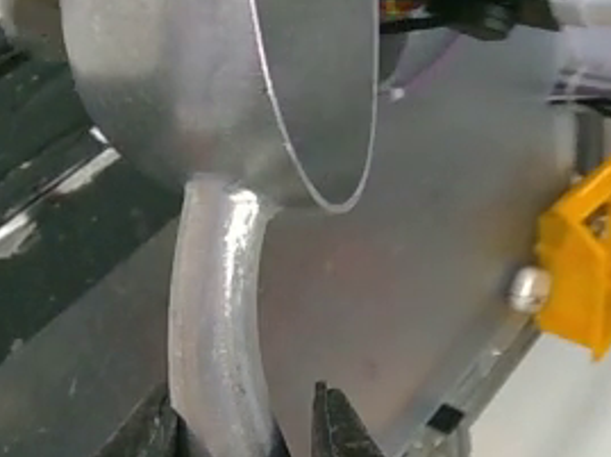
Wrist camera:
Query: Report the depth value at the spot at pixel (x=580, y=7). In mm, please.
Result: 453 mm
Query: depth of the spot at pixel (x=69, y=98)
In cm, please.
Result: 42.6 cm
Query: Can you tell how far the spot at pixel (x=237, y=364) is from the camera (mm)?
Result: 123 mm
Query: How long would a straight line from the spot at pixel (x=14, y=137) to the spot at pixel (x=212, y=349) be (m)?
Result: 0.314 m
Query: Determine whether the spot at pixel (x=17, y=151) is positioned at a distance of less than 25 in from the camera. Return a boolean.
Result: True
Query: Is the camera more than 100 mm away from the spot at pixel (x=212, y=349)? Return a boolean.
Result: True
